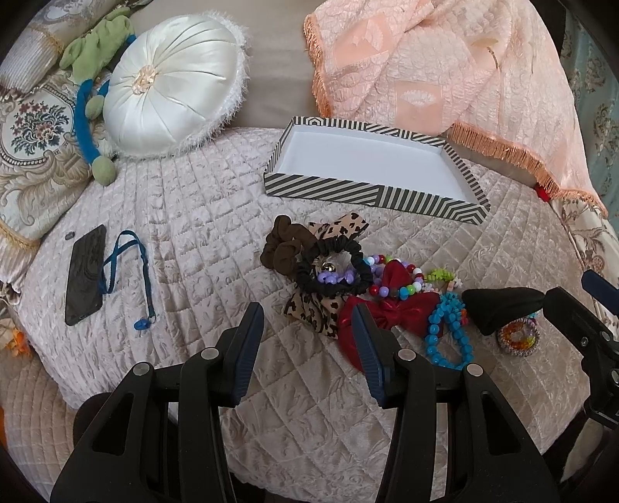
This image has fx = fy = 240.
How much extra depth does the peach fringed blanket near (425, 69) have over the brown scrunchie near (282, 247)?

118 millimeters

How much extra depth does the striped tray near (371, 197) have over the black scrunchie near (359, 266)?

87 millimeters

How much extra depth does the white round pillow near (170, 85) have over the red bow near (402, 305)?

130 millimeters

How much extra depth does the surface at (213, 118) have over the blue lanyard near (147, 284)?

171 millimeters

How much extra depth does the surface at (191, 99) have over the leopard bow near (305, 309)?

144 millimeters

From the camera's point of view, which is nearer: the surface at (320, 348) or the surface at (120, 225)?

The surface at (320, 348)

Which one's further back, the surface at (300, 428) or the surface at (306, 276)?

The surface at (306, 276)

